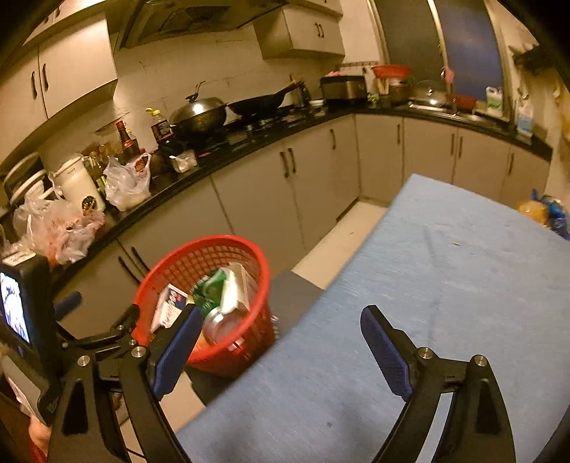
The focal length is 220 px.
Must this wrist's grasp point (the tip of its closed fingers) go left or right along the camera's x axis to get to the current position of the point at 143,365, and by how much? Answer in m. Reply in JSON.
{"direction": "left", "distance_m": 0.054}

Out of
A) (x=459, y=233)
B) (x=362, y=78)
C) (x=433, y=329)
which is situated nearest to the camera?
(x=433, y=329)

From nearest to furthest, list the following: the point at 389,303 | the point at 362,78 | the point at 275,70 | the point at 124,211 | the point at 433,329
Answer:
the point at 433,329 → the point at 389,303 → the point at 124,211 → the point at 362,78 → the point at 275,70

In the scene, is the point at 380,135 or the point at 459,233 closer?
the point at 459,233

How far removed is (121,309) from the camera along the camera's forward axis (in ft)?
1.976

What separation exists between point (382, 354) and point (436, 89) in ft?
6.613

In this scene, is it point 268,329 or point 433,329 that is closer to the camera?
point 433,329

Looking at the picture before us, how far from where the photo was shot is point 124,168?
0.558 m

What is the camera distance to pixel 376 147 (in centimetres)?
132.1

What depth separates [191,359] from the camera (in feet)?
0.605

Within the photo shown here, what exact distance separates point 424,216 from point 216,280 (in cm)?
38.9

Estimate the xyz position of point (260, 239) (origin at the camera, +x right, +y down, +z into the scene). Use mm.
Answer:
(-96, -30, 1031)

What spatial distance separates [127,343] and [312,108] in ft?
5.361

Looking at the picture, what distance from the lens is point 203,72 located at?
94.2cm

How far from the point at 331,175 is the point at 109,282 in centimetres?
128.4

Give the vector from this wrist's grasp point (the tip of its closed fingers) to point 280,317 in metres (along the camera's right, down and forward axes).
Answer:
(-0.002, 0.102, 0.276)

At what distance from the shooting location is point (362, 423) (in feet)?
0.482

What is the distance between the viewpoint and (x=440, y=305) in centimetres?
22.0

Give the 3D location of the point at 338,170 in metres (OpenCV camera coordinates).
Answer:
(0.378, -0.495, 1.334)

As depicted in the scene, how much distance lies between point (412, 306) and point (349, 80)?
147.9cm

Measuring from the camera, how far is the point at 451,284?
0.235 m

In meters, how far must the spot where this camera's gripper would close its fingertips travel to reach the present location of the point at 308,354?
0.128

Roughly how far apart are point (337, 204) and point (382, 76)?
112.7cm

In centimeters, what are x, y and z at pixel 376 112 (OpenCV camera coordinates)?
(63.0, -88.1, 114.9)

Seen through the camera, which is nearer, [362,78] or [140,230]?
[140,230]

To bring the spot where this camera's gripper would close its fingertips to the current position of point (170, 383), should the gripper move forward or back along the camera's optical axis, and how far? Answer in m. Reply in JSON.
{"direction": "back", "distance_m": 0.062}

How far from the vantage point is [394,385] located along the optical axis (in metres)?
0.065
